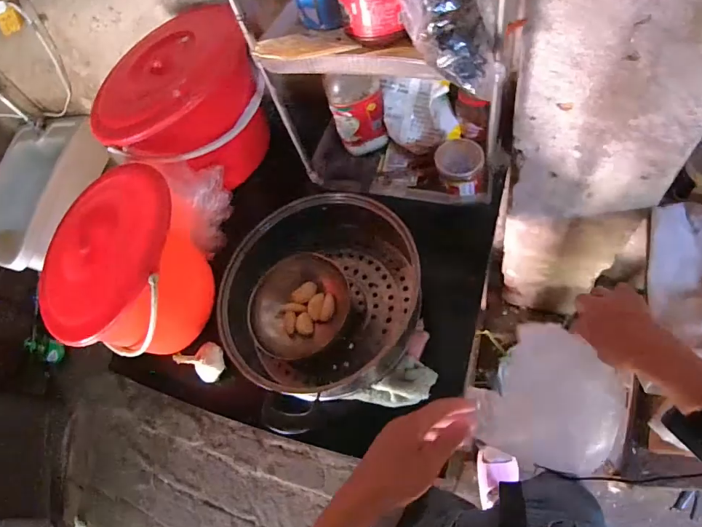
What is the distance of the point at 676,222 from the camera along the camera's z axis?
57.7cm

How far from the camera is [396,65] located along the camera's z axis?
446 millimetres

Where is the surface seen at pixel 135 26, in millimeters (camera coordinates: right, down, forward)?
(-455, -457, 721)

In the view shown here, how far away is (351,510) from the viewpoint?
329 millimetres

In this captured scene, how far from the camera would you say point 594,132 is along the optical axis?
510 millimetres

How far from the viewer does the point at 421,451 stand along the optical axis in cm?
36.3

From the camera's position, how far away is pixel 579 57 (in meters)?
0.420

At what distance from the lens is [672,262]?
22.09 inches

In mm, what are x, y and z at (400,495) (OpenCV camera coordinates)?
(34, 198, 349)

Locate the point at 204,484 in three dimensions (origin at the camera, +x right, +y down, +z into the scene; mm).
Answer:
(-529, 694, 1313)

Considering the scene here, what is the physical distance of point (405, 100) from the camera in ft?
2.103

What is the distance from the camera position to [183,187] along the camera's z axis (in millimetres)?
599
